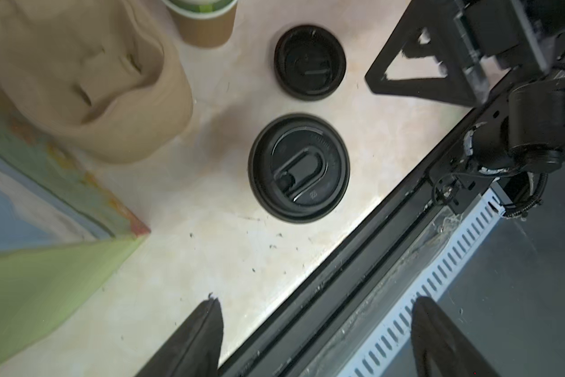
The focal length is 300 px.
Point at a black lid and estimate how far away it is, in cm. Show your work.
Position in the image: (298, 154)
Edges: (262, 131), (336, 205)
Apparent size = √((336 − 262)² + (205 − 131)²) = 105 px
Physical size ≈ 8.5 cm
Distance from the camera = focal length × physical size ÷ apparent size = 300 × 8.5 ÷ 105 = 24.3 cm
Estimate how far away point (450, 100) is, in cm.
18.1
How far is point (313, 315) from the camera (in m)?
0.345
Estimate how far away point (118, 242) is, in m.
0.226
